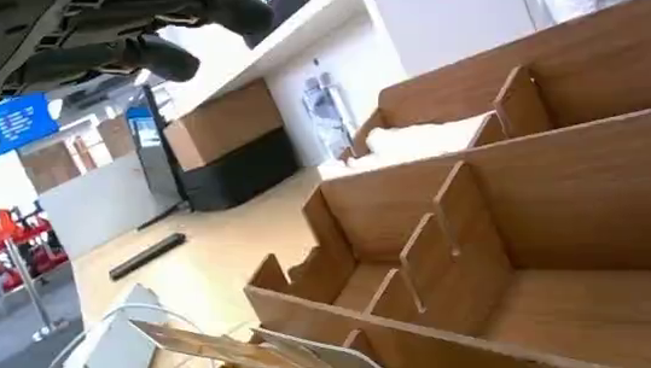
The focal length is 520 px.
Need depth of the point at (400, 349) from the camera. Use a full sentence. The point at (400, 349) is at a depth of 0.164 meters.
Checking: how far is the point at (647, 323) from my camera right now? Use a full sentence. Relative to the camera, the point at (647, 323) sits at a depth of 0.164 meters.
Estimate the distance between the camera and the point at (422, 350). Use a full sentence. The camera sees the point at (422, 350) at a depth of 0.155 meters.
